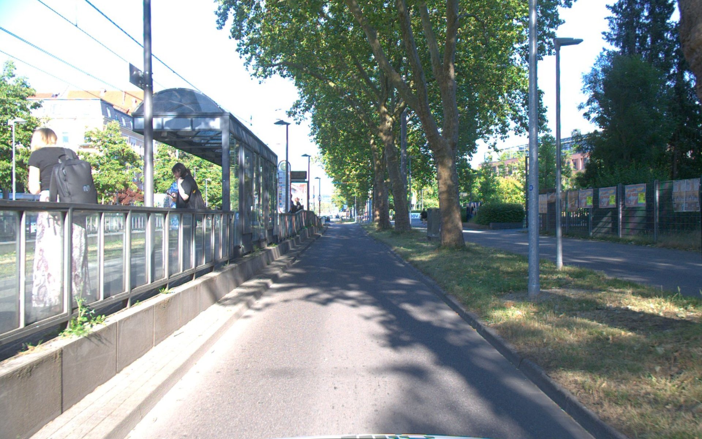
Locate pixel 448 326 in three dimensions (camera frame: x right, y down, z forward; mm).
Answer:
(1255, 1435, 8044)

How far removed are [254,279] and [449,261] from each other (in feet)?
17.5

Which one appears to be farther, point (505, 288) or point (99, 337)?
point (505, 288)

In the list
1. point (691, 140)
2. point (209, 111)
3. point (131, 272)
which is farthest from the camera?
point (691, 140)

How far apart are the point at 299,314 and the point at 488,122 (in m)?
25.8

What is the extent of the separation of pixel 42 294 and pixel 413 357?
3.67 m

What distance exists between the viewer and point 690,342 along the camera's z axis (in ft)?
16.9

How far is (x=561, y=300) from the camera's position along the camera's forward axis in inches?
319

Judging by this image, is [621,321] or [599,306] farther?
[599,306]

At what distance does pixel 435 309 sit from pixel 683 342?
175 inches

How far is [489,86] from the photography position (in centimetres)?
2736

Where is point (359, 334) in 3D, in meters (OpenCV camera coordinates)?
(0.04, 1.41, 7.42)

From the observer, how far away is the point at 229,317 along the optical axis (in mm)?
7635

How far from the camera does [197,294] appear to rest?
304 inches

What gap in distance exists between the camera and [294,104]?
49872mm

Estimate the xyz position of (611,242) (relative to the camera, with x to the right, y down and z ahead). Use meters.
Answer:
(8.65, 0.86, 20.08)

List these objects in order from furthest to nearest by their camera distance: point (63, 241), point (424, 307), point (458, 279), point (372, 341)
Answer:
point (458, 279), point (424, 307), point (372, 341), point (63, 241)

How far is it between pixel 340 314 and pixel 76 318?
4708 mm

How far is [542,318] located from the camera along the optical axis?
735cm

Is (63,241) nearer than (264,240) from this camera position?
Yes

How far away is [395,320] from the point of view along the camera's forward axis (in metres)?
8.33

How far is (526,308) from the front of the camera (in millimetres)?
8075

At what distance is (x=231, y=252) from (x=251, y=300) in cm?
161
